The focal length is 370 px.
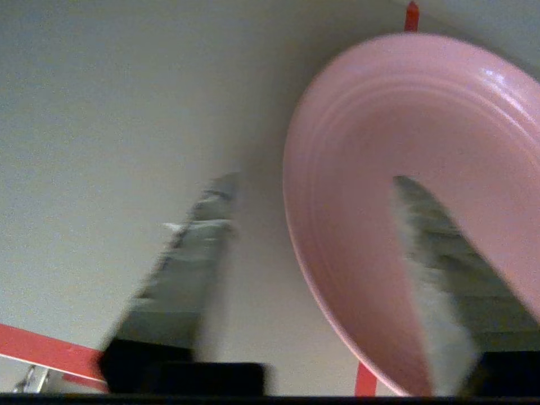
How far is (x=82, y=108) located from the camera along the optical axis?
0.16 metres

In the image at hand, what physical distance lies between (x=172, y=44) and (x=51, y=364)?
0.15 m

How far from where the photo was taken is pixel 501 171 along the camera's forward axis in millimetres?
205

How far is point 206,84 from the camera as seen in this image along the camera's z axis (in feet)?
0.59

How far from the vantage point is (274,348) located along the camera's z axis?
0.15 meters

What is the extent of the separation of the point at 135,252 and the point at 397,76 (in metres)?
0.16

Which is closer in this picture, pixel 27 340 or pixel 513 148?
pixel 27 340

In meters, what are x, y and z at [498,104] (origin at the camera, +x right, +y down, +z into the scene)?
(0.141, -0.060, 0.217)

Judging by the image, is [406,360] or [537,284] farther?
[537,284]

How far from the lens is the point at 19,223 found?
141 mm

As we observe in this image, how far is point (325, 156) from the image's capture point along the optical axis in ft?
0.58

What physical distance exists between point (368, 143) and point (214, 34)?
3.88 inches

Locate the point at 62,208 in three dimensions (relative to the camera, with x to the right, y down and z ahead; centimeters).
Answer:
(-8.1, 0.3, 14.6)

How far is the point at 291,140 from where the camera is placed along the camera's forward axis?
162 mm

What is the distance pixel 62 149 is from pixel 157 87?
0.05 m

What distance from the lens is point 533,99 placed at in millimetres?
213

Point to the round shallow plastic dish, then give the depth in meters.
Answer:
(464,141), 0.207 meters

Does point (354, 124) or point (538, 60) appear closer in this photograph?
point (354, 124)
